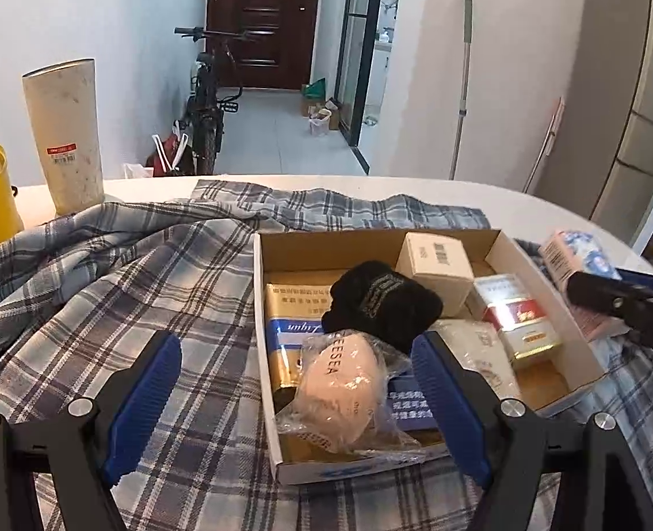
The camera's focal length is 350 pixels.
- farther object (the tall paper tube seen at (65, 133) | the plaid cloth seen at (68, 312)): the tall paper tube
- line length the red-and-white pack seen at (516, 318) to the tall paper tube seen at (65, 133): 0.440 m
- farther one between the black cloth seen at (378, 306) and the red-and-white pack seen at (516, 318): the red-and-white pack
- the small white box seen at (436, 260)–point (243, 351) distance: 0.156 m
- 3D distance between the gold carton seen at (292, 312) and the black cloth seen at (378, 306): 0.064 m
